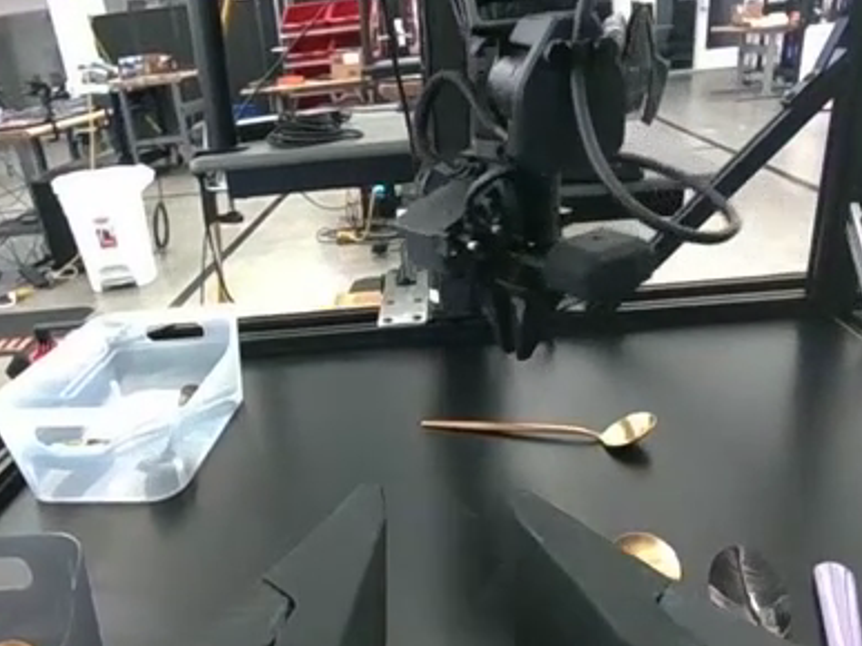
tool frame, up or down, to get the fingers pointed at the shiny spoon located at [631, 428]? Down.
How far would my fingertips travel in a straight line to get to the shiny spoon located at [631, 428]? About 0.448 metres.
